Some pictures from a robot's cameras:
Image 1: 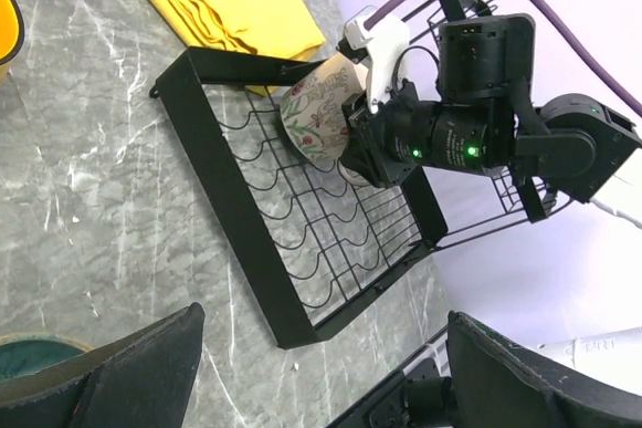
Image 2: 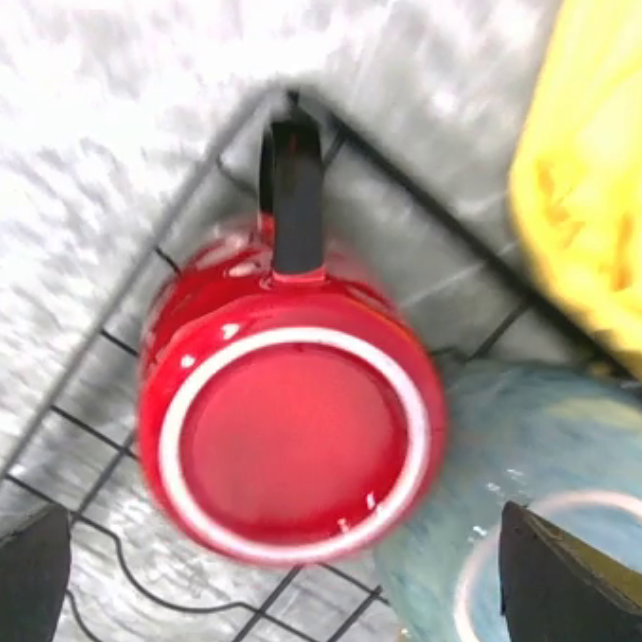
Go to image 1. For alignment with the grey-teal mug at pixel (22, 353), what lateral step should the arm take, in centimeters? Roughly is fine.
Left: 15 cm
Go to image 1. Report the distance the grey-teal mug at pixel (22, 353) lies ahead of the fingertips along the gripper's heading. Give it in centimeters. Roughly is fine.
2 cm
